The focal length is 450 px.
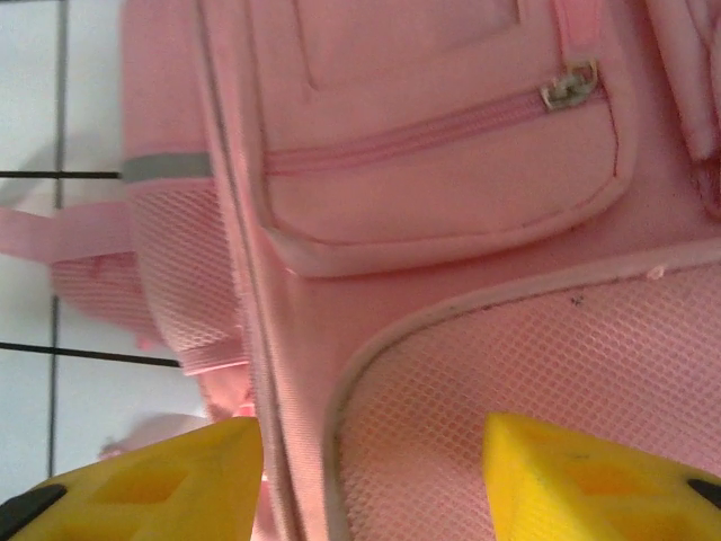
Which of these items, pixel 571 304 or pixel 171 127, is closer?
pixel 571 304

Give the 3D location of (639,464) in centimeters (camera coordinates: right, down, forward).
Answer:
(4.3, 2.9, 6.7)

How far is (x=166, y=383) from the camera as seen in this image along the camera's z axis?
0.238m

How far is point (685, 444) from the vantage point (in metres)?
0.106

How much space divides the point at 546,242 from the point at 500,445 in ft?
0.233

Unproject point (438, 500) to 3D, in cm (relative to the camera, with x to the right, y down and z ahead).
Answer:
(1.9, 5.6, 11.0)

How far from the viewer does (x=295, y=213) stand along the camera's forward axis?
5.86 inches

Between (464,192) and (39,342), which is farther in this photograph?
(39,342)

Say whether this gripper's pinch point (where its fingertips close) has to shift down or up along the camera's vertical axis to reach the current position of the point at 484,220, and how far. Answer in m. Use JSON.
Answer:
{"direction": "up", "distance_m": 0.051}

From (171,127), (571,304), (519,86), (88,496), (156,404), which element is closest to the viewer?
(88,496)

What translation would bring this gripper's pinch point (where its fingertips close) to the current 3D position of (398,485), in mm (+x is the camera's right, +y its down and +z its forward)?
(8, 18, 18)

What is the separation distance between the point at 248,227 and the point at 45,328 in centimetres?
18.3

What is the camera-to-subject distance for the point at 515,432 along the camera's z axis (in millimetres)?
79

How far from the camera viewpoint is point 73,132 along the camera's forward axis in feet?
0.811

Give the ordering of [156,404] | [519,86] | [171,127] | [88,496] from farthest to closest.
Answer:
[156,404] → [171,127] → [519,86] → [88,496]

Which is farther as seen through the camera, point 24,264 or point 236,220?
point 24,264

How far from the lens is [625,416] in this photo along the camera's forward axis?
0.352ft

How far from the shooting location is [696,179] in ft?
0.414

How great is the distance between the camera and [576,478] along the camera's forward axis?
6.9 cm

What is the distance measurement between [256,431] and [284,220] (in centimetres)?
7.7

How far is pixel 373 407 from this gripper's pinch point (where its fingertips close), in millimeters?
23

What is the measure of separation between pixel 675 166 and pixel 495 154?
0.051 metres

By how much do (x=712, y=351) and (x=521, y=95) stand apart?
0.285 feet

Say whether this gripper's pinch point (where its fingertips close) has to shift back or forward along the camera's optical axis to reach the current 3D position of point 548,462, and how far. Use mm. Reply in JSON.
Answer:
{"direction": "back", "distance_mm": 25}

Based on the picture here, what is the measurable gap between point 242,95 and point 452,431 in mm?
127

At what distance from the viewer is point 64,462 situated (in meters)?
0.252

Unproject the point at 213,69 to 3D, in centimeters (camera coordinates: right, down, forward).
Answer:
(-5.5, -7.7, 16.5)
